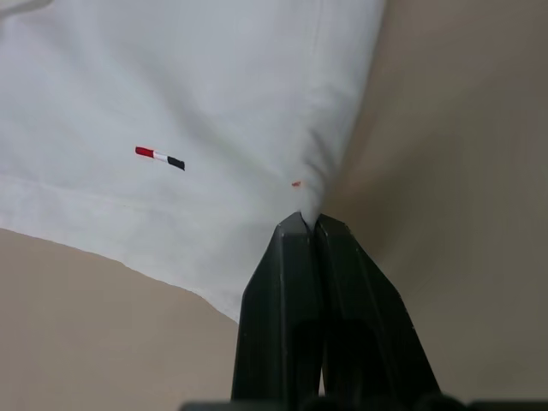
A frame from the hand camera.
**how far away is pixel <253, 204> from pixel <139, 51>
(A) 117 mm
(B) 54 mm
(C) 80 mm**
(C)

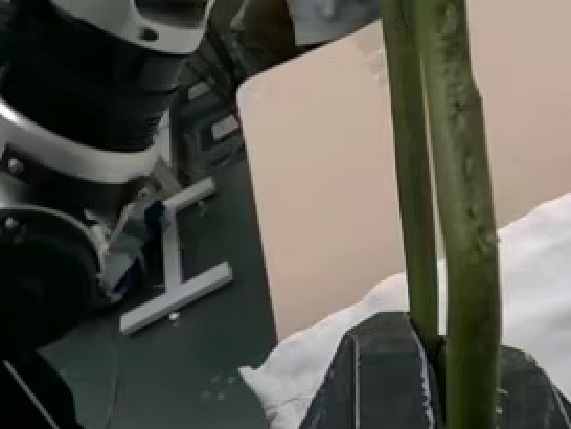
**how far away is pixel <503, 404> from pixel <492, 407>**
5 mm

